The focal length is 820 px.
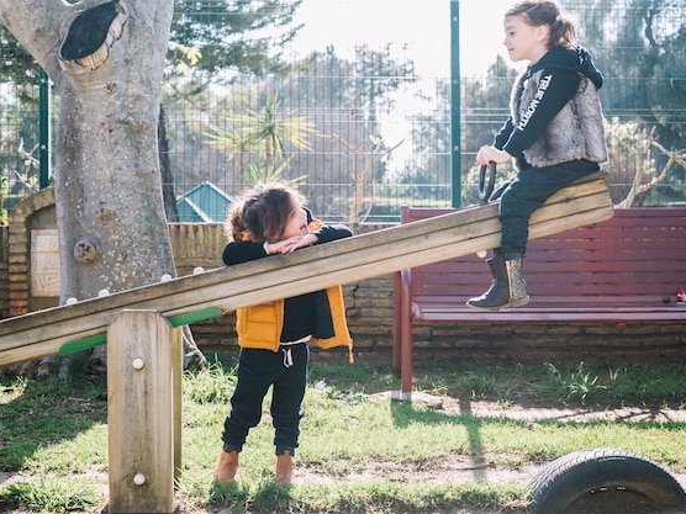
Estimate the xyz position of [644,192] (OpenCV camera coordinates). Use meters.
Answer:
(4.05, -0.86, 10.96)

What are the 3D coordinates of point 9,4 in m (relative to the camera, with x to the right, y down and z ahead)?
(-2.33, -1.77, 5.79)

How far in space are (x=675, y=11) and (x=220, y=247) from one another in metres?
5.15

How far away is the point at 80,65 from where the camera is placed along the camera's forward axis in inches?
215

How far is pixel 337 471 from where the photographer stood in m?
3.85

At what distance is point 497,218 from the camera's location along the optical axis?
3148 mm

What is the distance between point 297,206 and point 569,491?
5.23 feet

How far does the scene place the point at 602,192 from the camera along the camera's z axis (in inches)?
125

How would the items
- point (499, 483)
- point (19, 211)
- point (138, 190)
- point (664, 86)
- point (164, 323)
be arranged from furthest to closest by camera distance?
point (664, 86) → point (19, 211) → point (138, 190) → point (499, 483) → point (164, 323)

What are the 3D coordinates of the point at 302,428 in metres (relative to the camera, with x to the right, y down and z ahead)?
(-0.23, 0.97, 4.64)

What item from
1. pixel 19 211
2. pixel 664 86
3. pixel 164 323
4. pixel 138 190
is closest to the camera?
pixel 164 323

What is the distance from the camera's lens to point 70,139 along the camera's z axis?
224 inches

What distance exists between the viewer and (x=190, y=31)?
871 centimetres

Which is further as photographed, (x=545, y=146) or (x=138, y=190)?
(x=138, y=190)

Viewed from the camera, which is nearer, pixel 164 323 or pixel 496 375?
pixel 164 323

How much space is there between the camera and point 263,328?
3524mm

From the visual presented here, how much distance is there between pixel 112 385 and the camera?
292 cm

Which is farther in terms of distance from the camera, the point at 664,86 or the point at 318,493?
the point at 664,86

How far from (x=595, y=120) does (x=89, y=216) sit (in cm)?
370

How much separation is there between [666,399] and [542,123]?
10.4 feet

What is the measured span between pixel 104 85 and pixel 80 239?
41.5 inches

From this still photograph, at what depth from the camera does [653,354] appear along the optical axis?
675 centimetres

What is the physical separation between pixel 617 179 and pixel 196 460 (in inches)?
260
